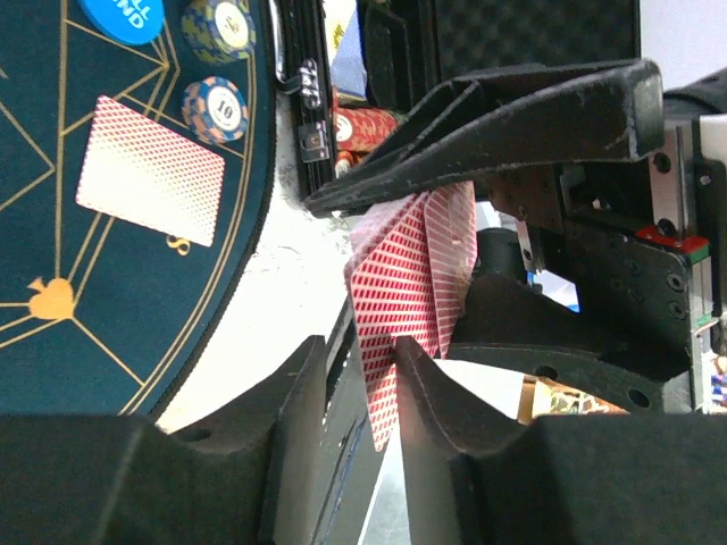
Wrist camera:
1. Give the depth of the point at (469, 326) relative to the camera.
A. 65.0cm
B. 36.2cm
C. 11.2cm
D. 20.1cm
D
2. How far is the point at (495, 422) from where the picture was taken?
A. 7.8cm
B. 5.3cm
A
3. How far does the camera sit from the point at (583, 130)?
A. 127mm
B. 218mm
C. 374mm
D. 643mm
A
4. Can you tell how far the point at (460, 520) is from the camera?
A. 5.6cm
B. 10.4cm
A
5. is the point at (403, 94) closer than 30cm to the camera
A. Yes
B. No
B
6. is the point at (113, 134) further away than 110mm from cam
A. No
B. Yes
B
